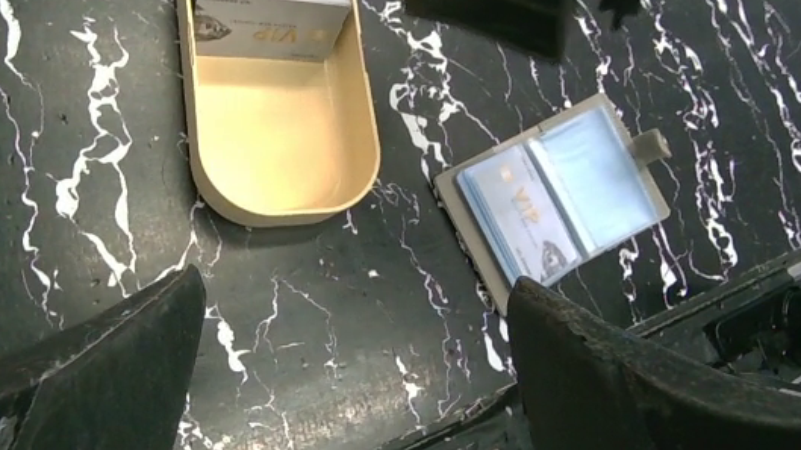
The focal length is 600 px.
Seen from the wrist camera, the tan tray at column 285, row 150 is offset from the fingertips by 0.045 m to the left.
The gripper's remaining advance to be level with the tan tray at column 285, row 150 is 0.178 m.
